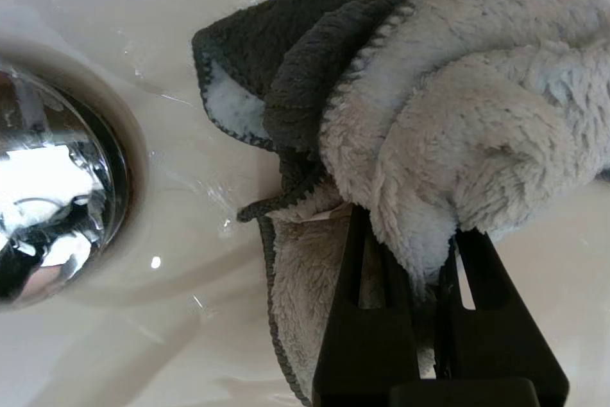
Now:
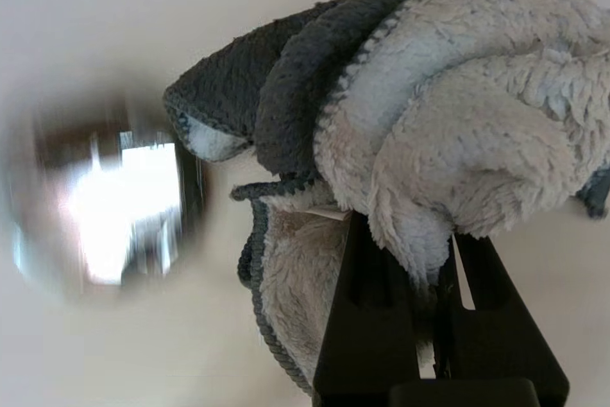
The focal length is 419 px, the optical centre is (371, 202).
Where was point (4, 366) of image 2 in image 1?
out of view
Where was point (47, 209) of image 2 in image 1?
out of view
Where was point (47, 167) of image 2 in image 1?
out of view
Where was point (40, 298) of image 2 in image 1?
out of view
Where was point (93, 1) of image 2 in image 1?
out of view
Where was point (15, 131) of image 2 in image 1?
out of view
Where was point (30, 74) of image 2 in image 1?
out of view
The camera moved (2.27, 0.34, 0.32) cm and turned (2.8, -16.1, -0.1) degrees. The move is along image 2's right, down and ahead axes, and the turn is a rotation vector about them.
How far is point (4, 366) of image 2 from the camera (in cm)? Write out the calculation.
In image 1: out of view, so can't triangulate
Depth by eye ~ 15.9 cm
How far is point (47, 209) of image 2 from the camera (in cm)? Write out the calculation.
In image 1: out of view, so can't triangulate
Depth by eye ~ 15.0 cm
